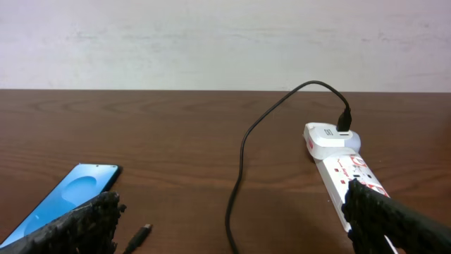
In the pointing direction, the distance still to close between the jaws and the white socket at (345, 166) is 0.18 m.
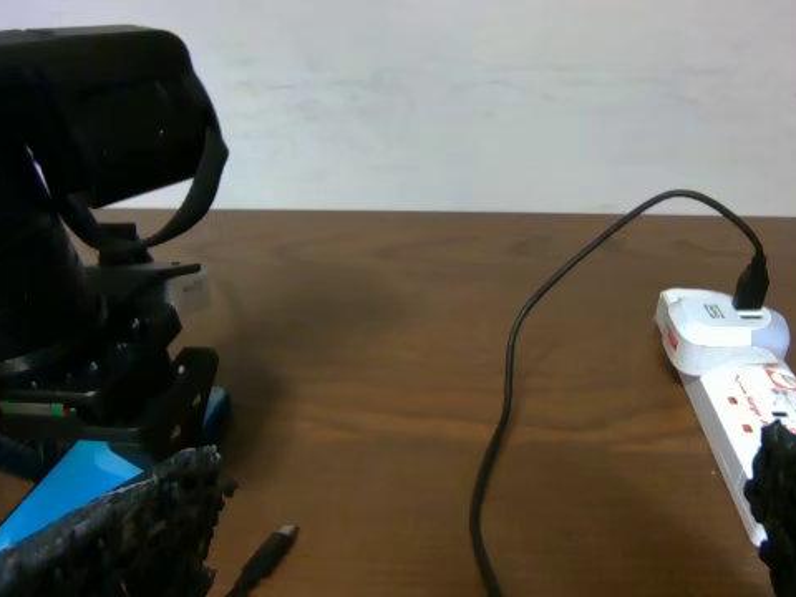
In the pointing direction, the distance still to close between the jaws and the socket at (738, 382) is 0.19 m.
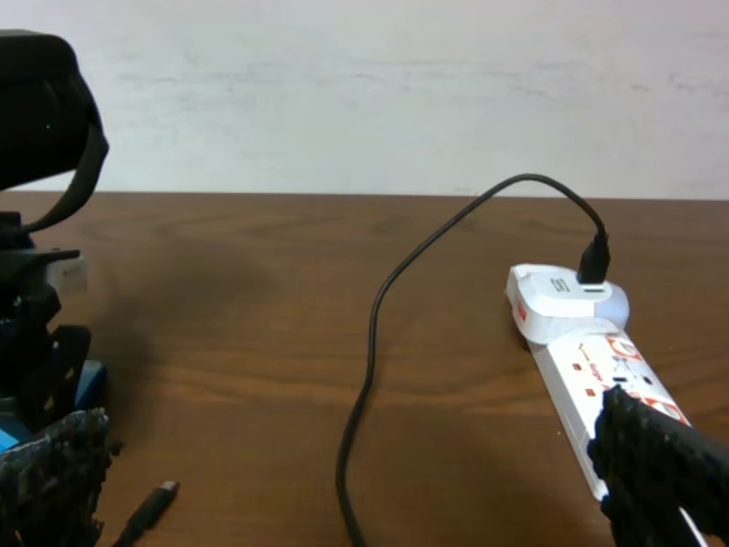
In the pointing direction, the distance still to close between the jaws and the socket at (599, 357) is 0.18 m.
